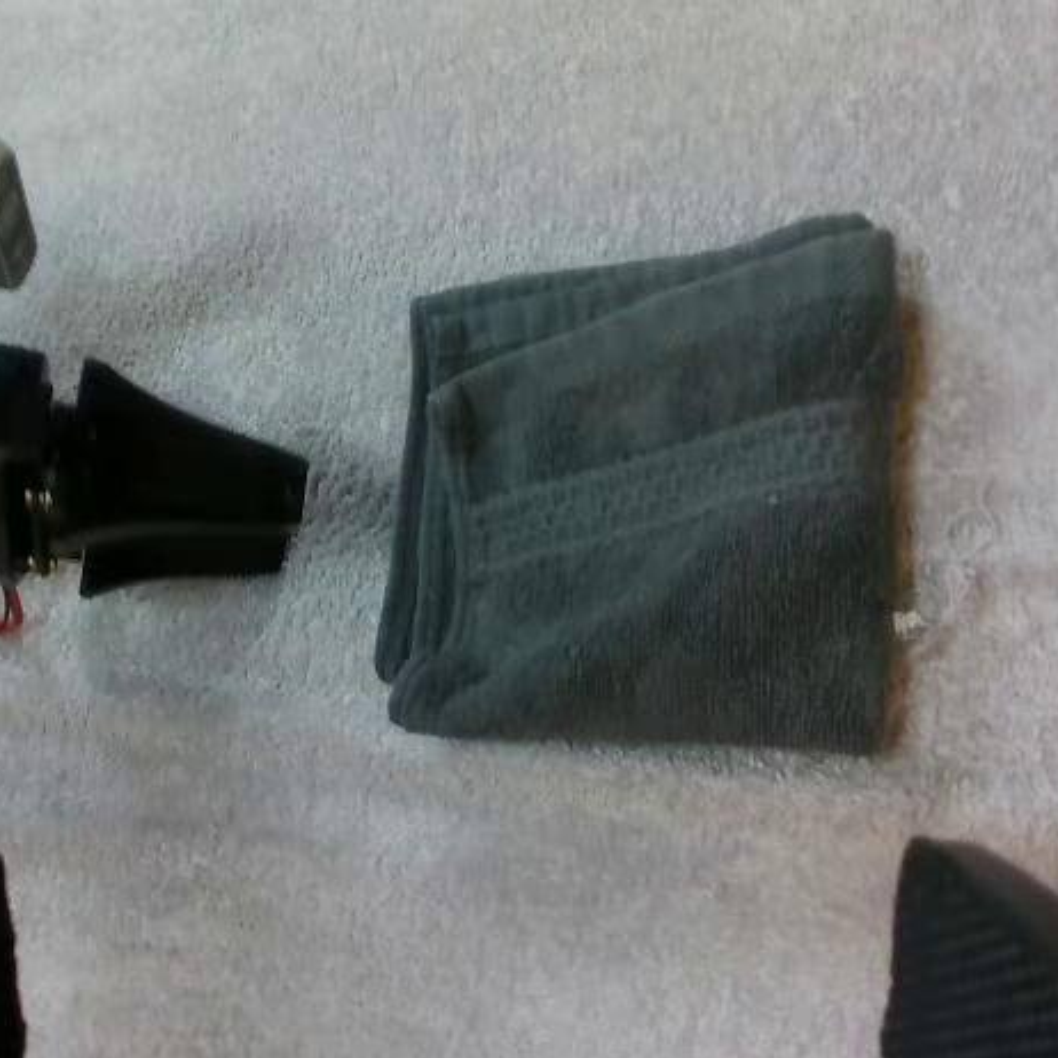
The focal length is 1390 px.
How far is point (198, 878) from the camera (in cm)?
45.8
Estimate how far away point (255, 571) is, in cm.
47.4
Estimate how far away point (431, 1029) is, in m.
0.403
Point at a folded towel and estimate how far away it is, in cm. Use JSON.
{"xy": [662, 491], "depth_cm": 40.4}
